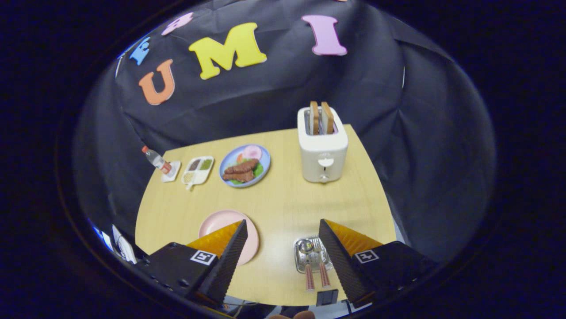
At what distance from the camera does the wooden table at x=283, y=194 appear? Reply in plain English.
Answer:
In this image, the depth of the wooden table at x=283, y=194 is roughly 0.430 m.
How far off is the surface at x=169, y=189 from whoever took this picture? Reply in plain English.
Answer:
The image puts the surface at x=169, y=189 at a depth of 0.488 m.
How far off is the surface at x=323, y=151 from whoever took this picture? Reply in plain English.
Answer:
The depth of the surface at x=323, y=151 is 0.316 m.
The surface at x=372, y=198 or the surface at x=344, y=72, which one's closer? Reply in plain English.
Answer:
Comparing the surface at x=344, y=72 with the surface at x=372, y=198, the nearer to the camera is the surface at x=372, y=198.
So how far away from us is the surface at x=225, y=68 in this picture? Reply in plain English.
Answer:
The distance from the camera to the surface at x=225, y=68 is 0.455 m.
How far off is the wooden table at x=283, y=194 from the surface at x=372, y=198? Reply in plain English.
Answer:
The surface at x=372, y=198 and the wooden table at x=283, y=194 sit about 0.277 m from each other.
